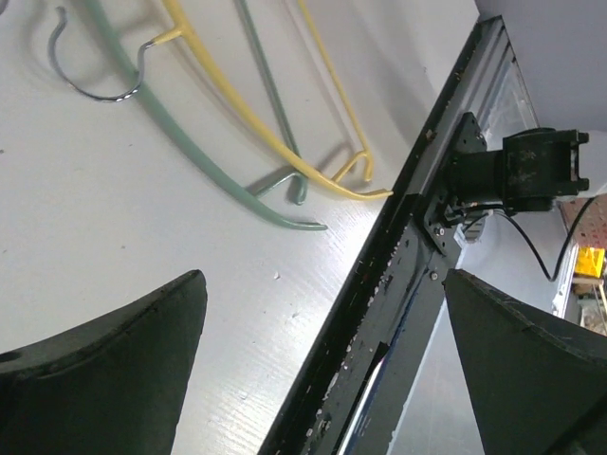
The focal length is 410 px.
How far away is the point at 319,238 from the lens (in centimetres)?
36.8

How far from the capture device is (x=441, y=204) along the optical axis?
487 mm

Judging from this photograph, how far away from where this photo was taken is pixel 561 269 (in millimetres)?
827

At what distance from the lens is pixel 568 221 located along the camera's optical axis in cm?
84.0

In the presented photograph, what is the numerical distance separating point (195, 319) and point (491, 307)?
0.307 feet

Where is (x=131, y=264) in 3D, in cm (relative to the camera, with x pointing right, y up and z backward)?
(-10.7, -2.3, -26.1)

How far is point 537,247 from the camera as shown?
736 mm

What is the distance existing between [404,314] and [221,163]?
26.7 cm

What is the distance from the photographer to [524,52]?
65.3 centimetres

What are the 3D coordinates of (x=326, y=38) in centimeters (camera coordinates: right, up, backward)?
(2.2, 17.5, -37.5)

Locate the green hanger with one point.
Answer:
[201, 162]

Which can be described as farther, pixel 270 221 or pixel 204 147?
pixel 270 221

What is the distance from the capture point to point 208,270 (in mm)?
295

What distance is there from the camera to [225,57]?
0.30m

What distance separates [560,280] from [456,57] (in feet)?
1.84

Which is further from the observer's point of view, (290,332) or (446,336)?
(446,336)

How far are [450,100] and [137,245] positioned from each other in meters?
0.44

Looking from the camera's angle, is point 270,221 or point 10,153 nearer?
point 10,153

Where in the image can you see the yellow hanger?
(248, 114)
